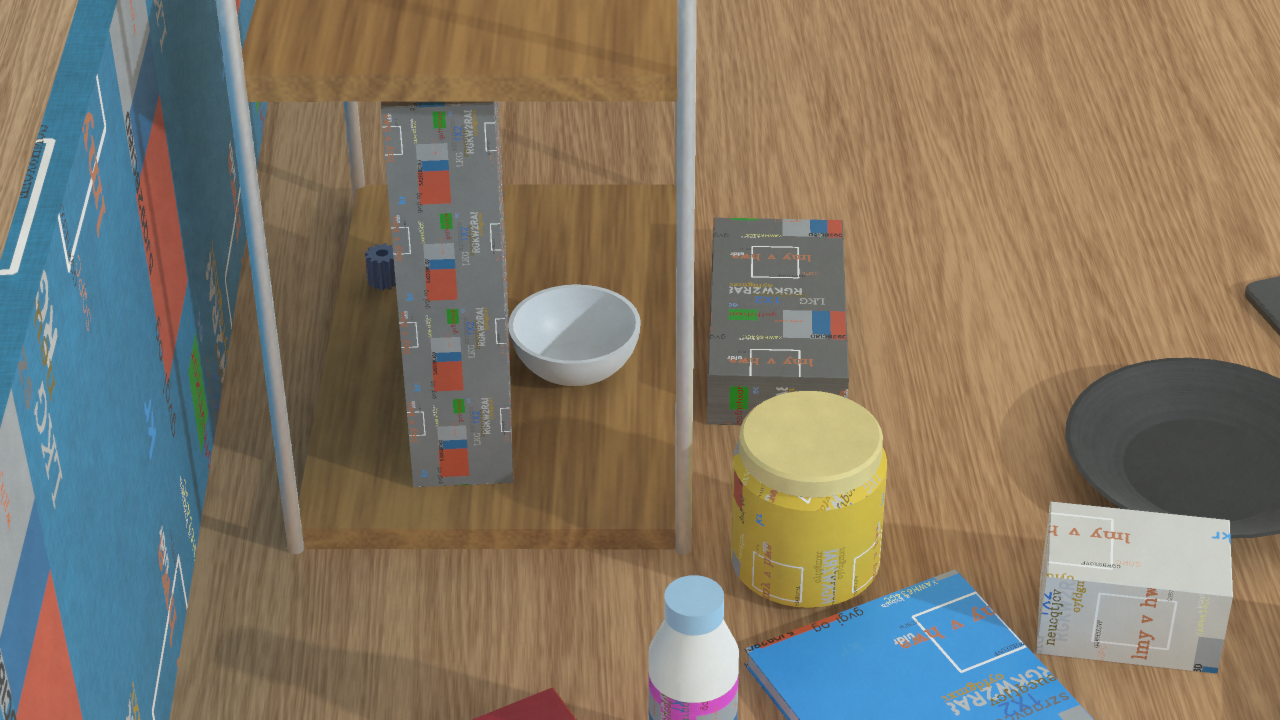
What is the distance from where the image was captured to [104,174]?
3.800 ft

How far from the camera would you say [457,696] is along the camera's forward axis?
1.306m

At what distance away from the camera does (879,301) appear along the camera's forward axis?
159.7 cm

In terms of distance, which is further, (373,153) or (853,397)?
(373,153)

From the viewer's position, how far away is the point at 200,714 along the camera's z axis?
129.7 centimetres

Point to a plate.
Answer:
[1183,441]

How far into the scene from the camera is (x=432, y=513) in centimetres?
140.4

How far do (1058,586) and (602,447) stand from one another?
0.305 m

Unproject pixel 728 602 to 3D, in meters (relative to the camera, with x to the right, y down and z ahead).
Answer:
(0.051, 0.140, 1.365)

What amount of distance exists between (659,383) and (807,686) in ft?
0.907

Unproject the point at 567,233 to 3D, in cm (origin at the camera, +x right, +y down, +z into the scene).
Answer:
(-5.0, -8.8, 163.5)

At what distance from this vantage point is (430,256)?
1.319m

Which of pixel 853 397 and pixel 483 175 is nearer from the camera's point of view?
pixel 483 175

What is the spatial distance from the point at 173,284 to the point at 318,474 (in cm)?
15.7

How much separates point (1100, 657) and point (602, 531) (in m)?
0.297

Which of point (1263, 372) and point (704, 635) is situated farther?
point (1263, 372)

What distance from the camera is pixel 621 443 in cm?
145.4

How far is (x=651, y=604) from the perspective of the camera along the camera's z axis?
4.474 ft
